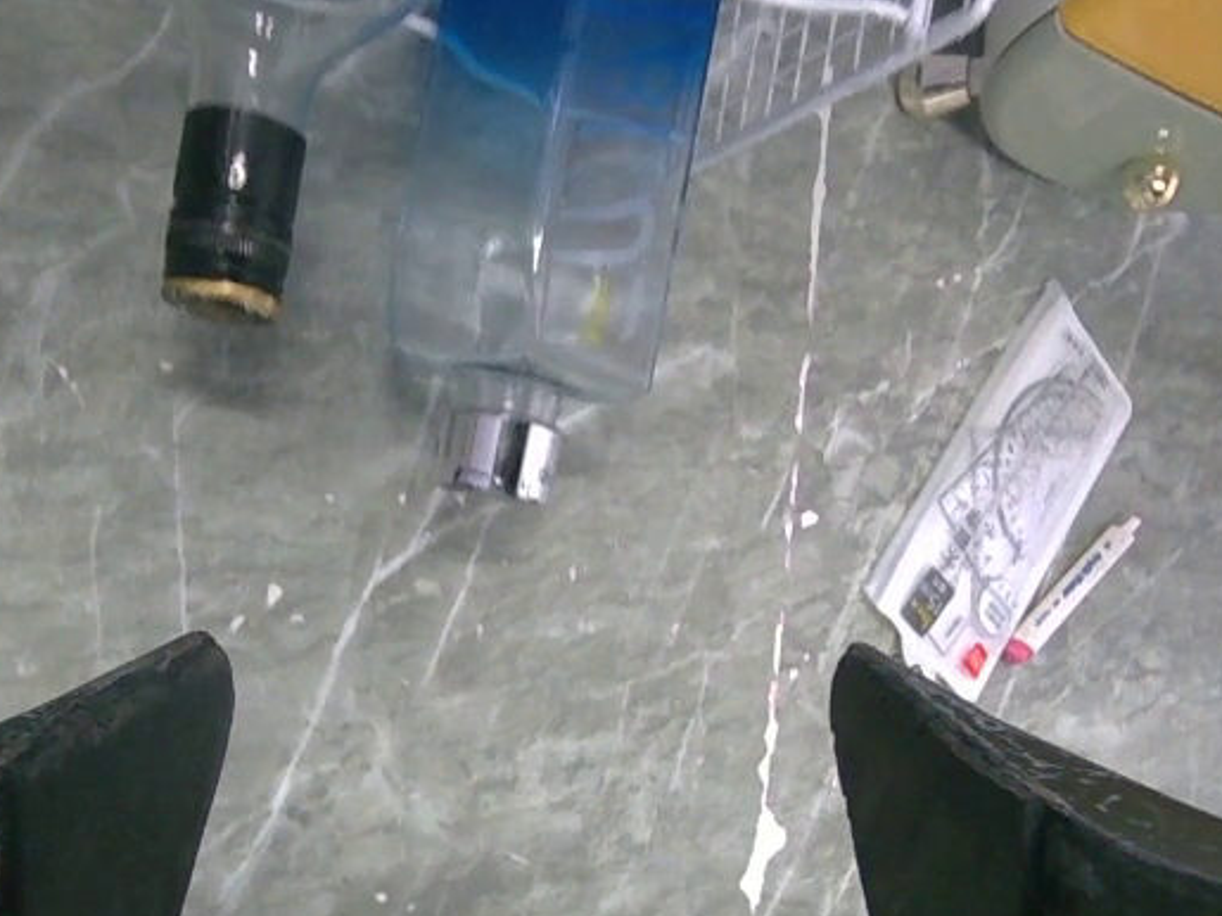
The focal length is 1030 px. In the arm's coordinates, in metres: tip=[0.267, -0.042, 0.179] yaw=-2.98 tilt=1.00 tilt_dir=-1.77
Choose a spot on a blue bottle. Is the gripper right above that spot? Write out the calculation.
Blue bottle: at (551, 198)
Going straight down, the gripper lands at: (265, 599)
Gap right in the image ~ 0.059 m
Gap up in the image ~ 0.109 m
Image right, in the arm's axes = (cos(yaw), sin(yaw)) = (cos(-2.98), sin(-2.98)) = (-0.987, -0.161)
Image up, in the arm's axes = (-sin(yaw), cos(yaw)) = (0.161, -0.987)
Move = gap right * image right + gap up * image up = 0.059 * (-0.987, -0.161) + 0.109 * (0.161, -0.987) = (-0.041, -0.117) m
Target = tip + move = (0.267, -0.042) + (-0.041, -0.117) = (0.226, -0.159) m
Distance to move = sqrt((-0.041)**2 + (-0.117)**2) = 0.124 m
Lined up (within 0.02 m)? 0.124 >= 0.02, so no
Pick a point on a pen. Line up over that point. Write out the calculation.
Pen: at (1073, 587)
Going straight down, the gripper lands at: (265, 599)
Gap right in the image ~ 0.358 m
Gap up in the image ~ 0.001 m
Image right, in the arm's axes = (cos(yaw), sin(yaw)) = (cos(-2.98), sin(-2.98)) = (-0.987, -0.161)
Image up, in the arm's axes = (-sin(yaw), cos(yaw)) = (0.161, -0.987)
Move = gap right * image right + gap up * image up = 0.358 * (-0.987, -0.161) + 0.001 * (0.161, -0.987) = (-0.353, -0.059) m
Target = tip + move = (0.267, -0.042) + (-0.353, -0.059) = (-0.086, -0.101) m
Distance to move = sqrt((-0.353)**2 + (-0.059)**2) = 0.358 m
Already lined up (within 0.02 m)? 0.358 >= 0.02, so no
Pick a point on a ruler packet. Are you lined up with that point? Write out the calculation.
Ruler packet: at (1002, 494)
Going straight down, the gripper lands at: (265, 599)
Gap right in the image ~ 0.313 m
Gap up in the image ~ 0.042 m
Image right, in the arm's axes = (cos(yaw), sin(yaw)) = (cos(-2.98), sin(-2.98)) = (-0.987, -0.161)
Image up, in the arm's axes = (-sin(yaw), cos(yaw)) = (0.161, -0.987)
Move = gap right * image right + gap up * image up = 0.313 * (-0.987, -0.161) + 0.042 * (0.161, -0.987) = (-0.302, -0.092) m
Target = tip + move = (0.267, -0.042) + (-0.302, -0.092) = (-0.035, -0.134) m
Distance to move = sqrt((-0.302)**2 + (-0.092)**2) = 0.316 m
Lined up (within 0.02 m)? 0.316 >= 0.02, so no
